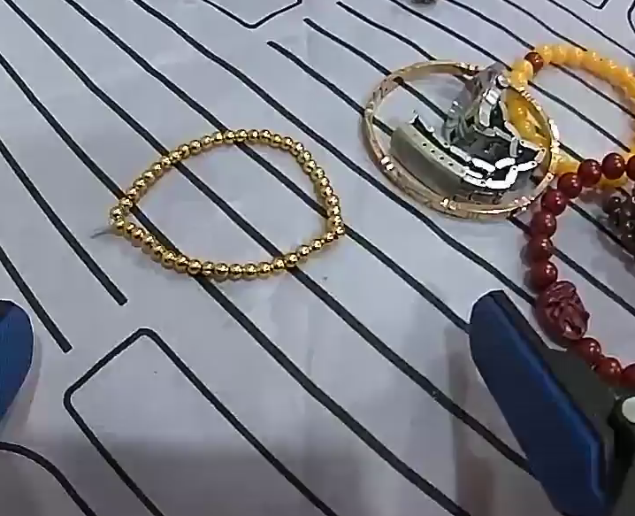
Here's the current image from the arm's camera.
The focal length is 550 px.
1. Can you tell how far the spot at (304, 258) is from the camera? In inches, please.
Around 5.5in.
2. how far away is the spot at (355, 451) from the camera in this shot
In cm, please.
Around 11.5cm.
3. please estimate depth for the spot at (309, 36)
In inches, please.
Around 7.0in.
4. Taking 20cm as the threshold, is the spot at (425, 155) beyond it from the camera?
No.
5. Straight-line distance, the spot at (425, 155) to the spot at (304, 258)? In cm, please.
Around 4.5cm.
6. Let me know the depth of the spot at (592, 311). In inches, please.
Around 5.3in.
